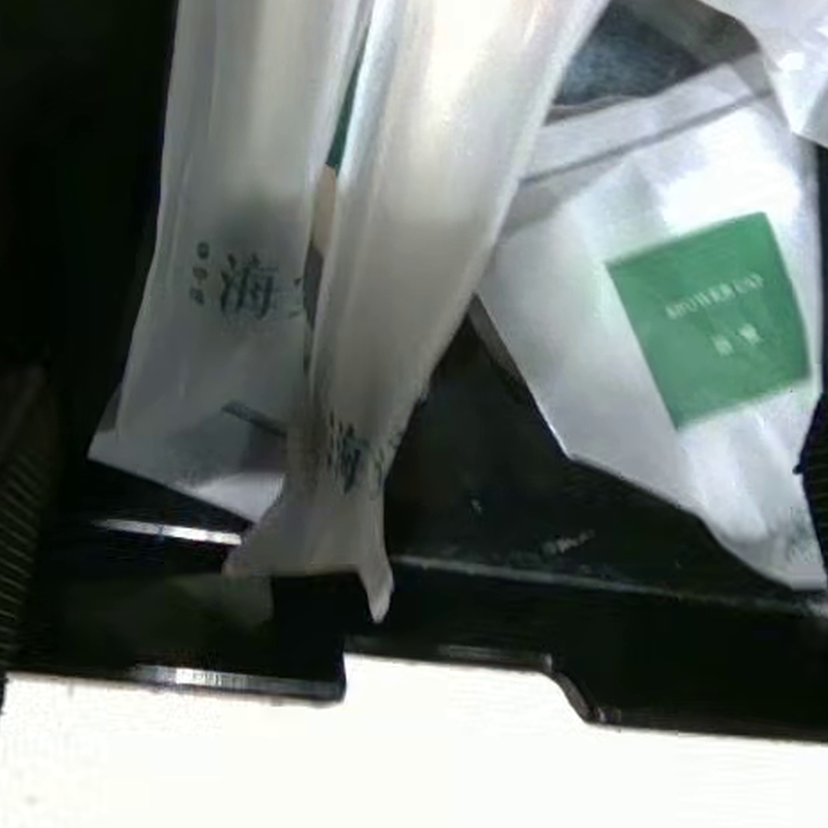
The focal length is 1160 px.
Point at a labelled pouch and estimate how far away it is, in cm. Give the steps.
Pixel: (648, 291)
Opposite edges: (495, 330), (820, 327)
Size in pixels = √((820 - 495)² + (330 - 327)²) = 325 px
Physical size ≈ 5.3 cm
Distance from the camera = focal length · physical size / size in pixels = 1160 · 5.3 / 325 = 18.9 cm
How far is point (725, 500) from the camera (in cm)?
18.6
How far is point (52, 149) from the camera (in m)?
0.192
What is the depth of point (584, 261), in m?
0.185
